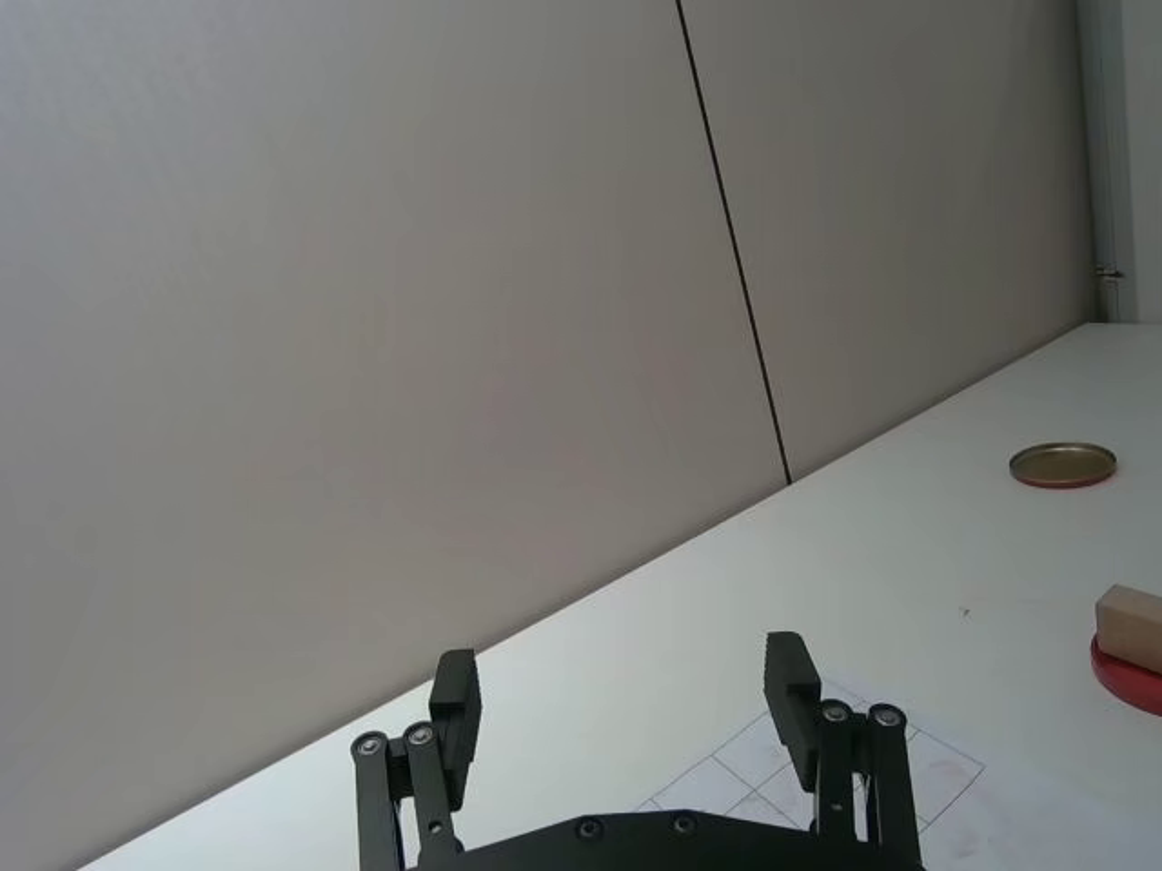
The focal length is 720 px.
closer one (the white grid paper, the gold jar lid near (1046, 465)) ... the white grid paper
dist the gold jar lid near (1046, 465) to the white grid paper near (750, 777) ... 35.3 cm
